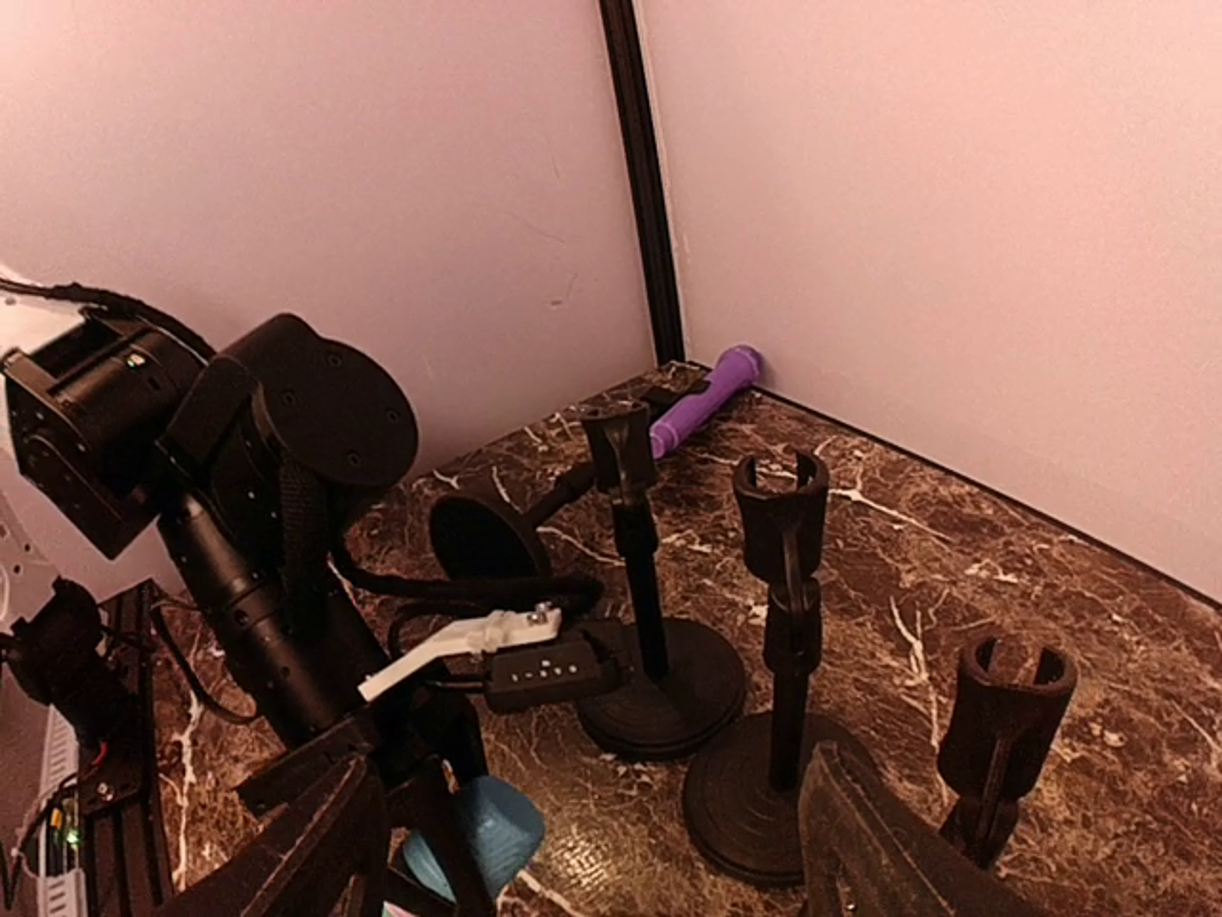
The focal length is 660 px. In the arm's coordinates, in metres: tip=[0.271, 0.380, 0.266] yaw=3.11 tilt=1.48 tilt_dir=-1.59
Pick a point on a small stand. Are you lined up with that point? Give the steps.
Small stand: at (739, 788)
Going straight down, the gripper lands: below the image
Offset right in the image ≈ 0.046 m
Offset up in the image ≈ 0.133 m
Image right, in the arm's axes = (cos(yaw), sin(yaw)) = (cos(3.11), sin(3.11)) = (-1.000, 0.032)
Image up, in the arm's axes = (-sin(yaw), cos(yaw)) = (-0.032, -1.000)
Move = offset right × image right + offset up × image up = 0.046 × (-1.000, 0.032) + 0.133 × (-0.032, -1.000) = (-0.050, -0.132) m
Target = tip + move = (0.271, 0.380) + (-0.050, -0.132) = (0.221, 0.248) m
Length of the move = √((-0.050)² + (-0.132)²) = 0.141 m
Lined up (within 0.02 m)? 0.141 ≥ 0.02, so no
